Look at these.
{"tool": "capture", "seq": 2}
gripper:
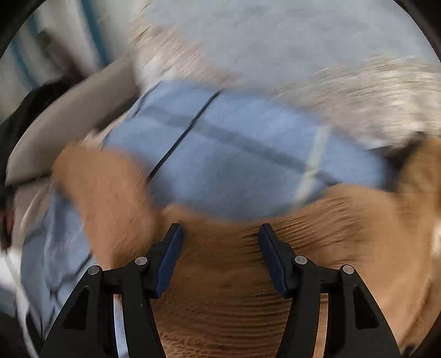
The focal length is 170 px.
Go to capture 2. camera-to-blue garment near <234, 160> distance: 20.9 cm
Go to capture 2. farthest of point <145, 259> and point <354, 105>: Point <354, 105>
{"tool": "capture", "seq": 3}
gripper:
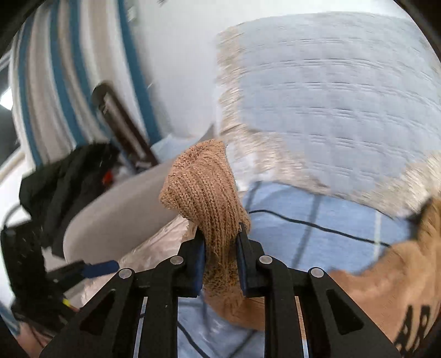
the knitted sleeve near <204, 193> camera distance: 10.2 cm
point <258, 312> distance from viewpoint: 17.3 cm
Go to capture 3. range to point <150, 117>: 99.8 cm
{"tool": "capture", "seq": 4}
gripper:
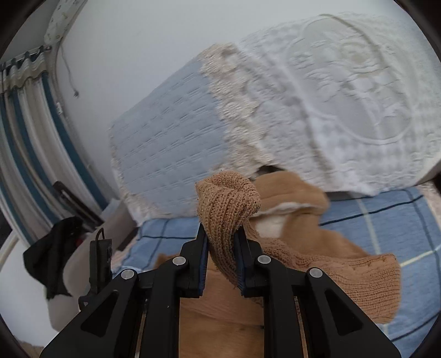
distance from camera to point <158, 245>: 51.6 cm
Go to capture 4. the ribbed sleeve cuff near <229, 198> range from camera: 10.6 cm
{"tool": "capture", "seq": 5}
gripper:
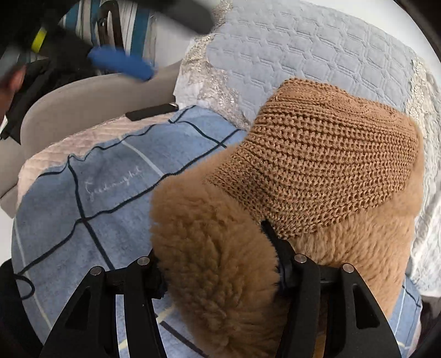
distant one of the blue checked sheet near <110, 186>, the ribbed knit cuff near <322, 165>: The blue checked sheet
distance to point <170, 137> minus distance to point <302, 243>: 26.5 cm
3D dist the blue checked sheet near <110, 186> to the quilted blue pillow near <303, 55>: 47.5 cm
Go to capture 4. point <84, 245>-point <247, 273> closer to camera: Point <247, 273>
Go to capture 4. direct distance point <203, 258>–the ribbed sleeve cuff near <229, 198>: 4.1 cm
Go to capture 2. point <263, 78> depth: 20.2 cm
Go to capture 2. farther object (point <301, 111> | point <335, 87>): Point <301, 111>
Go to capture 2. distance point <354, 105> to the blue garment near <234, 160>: 17.1 cm
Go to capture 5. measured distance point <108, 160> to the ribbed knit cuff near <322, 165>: 33.4 cm
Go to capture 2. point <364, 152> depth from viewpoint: 16.2 cm
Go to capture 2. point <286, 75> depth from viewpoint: 17.8 cm
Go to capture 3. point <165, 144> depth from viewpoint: 95.7 cm
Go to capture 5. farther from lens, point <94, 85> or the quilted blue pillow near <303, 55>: Point <94, 85>
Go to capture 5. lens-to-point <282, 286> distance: 6.6 cm
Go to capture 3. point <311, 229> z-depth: 32.2 cm
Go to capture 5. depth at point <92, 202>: 20.6 cm
